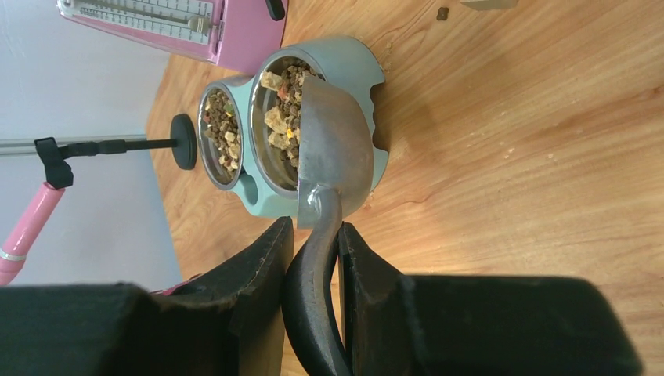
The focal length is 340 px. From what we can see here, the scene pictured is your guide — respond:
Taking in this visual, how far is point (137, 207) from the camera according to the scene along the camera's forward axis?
88.1cm

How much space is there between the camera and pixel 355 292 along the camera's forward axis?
0.248 ft

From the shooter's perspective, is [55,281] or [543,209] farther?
[55,281]

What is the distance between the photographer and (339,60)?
269 millimetres

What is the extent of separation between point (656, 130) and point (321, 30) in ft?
0.88

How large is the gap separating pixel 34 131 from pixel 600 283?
1020 mm

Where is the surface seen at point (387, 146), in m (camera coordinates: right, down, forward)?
(0.050, -0.034, 0.287)

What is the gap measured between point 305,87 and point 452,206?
0.14m

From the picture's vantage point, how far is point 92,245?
80.0cm

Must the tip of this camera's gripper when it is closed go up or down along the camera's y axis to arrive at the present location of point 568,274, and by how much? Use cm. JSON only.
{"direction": "down", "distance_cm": 3.4}

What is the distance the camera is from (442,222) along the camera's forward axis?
25.6cm

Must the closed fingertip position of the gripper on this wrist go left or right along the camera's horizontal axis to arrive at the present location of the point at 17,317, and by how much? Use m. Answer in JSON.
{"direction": "left", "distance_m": 0.024}

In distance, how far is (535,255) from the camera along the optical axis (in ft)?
0.68

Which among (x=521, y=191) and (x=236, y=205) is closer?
(x=521, y=191)

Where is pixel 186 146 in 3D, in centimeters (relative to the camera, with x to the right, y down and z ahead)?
(-26.5, -7.3, 62.6)

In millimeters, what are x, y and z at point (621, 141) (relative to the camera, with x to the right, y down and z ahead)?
(150, -23, 170)

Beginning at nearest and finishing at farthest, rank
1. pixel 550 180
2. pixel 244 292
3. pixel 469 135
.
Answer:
pixel 244 292
pixel 550 180
pixel 469 135

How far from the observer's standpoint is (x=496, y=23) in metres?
0.21

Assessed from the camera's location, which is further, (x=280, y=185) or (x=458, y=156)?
(x=280, y=185)

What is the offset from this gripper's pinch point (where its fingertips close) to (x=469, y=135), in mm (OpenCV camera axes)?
(103, -53, 81)

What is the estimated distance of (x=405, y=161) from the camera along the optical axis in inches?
10.81

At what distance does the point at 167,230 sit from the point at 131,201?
0.12 meters

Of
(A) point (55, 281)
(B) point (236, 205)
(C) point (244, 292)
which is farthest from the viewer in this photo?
(A) point (55, 281)

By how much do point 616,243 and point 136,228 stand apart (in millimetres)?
950

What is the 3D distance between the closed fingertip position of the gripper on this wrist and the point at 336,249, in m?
0.03

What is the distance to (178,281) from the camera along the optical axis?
874 millimetres

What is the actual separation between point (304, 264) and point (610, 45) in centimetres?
18.8
